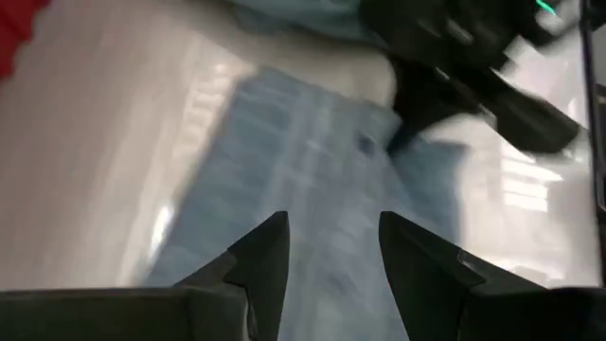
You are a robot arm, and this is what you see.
[request] Tell me the distance between the camera and pixel (314, 138). Tell me briefly.
[reply] 26.5 centimeters or so.
[request] From the camera, how far is pixel (410, 241)? Tell me briefly.
[reply] Approximately 8.0 centimeters.
[request] Please tell me the depth of pixel (111, 169) as seen from the camera. Tell me briefly.
[reply] 22.6 centimeters, roughly.
